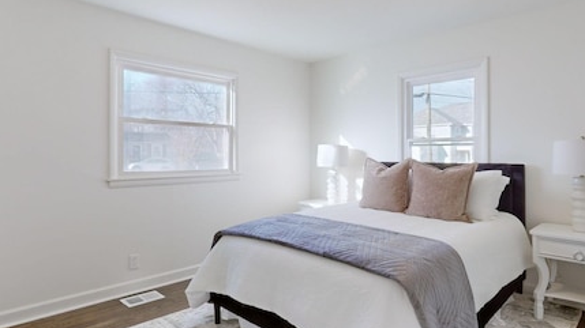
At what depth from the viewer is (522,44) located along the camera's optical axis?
3154 millimetres

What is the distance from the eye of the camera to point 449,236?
2337mm

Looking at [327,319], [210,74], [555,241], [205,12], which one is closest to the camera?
[327,319]

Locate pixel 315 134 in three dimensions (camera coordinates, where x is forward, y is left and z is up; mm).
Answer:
(4902, -303, 388)

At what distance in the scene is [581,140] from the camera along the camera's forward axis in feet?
8.38

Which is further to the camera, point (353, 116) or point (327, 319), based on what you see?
point (353, 116)

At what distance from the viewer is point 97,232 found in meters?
3.21

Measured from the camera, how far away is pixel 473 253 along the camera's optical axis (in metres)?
2.25

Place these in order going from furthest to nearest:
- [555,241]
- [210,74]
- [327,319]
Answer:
[210,74], [555,241], [327,319]

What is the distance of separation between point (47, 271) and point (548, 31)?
4332mm

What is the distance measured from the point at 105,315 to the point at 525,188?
3.47 m

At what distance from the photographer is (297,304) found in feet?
6.77

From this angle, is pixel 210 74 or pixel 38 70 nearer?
pixel 38 70

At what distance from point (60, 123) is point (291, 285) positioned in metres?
2.20

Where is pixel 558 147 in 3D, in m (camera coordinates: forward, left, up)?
(2.67, -1.89, 0.12)

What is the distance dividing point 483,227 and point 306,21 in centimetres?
225

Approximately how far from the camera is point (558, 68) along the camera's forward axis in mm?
2974

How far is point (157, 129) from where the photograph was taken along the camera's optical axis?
3588 millimetres

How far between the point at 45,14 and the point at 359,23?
252cm

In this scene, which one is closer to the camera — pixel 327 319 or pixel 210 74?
pixel 327 319

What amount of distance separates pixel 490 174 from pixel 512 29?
1.30 metres

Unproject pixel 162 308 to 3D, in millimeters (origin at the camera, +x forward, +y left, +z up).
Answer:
(3043, 1002, -1120)

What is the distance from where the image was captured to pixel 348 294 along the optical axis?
6.10 feet
